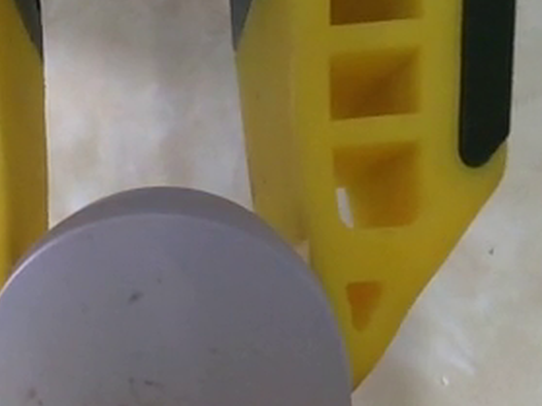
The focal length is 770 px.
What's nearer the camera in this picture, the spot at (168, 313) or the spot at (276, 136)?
spot at (168, 313)
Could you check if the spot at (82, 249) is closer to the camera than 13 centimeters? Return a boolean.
true
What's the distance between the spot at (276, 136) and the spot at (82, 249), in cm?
3.4
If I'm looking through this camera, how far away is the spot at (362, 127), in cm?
9.0
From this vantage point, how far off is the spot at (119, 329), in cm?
7.5
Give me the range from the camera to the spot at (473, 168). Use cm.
9.3
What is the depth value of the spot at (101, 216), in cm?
7.6
